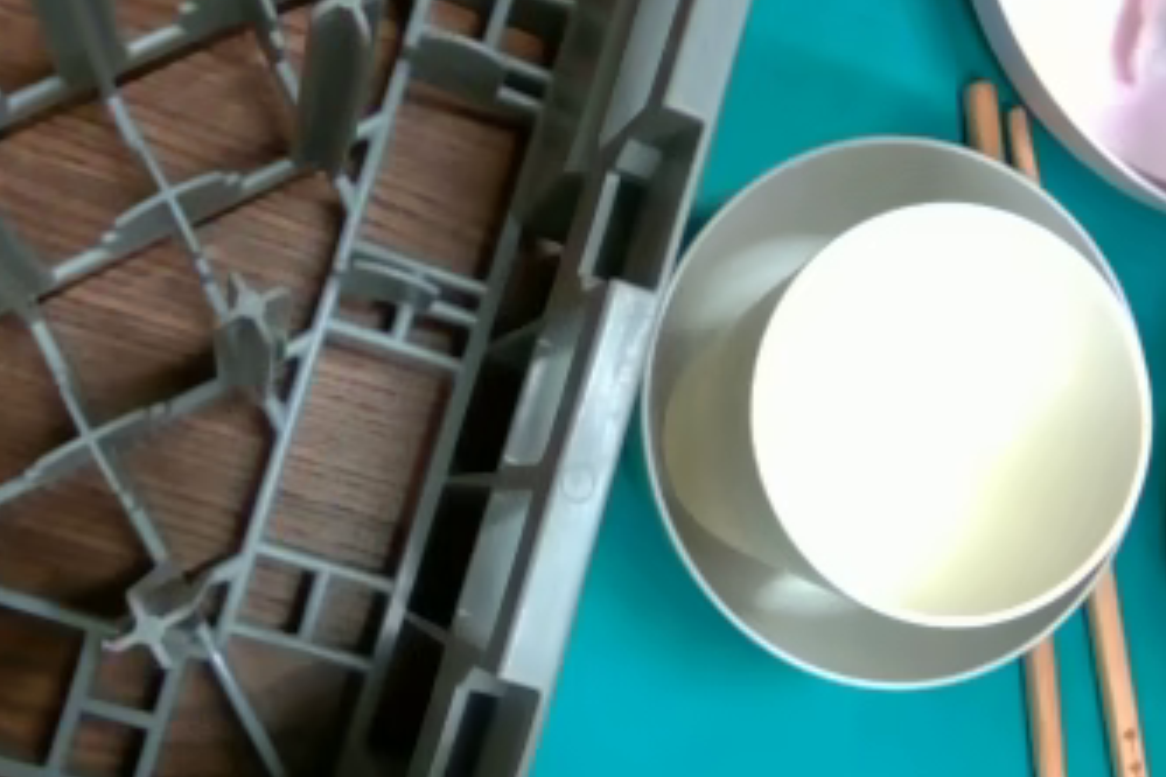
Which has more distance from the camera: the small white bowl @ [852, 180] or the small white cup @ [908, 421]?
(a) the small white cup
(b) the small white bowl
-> b
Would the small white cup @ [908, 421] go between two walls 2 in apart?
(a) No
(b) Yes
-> a
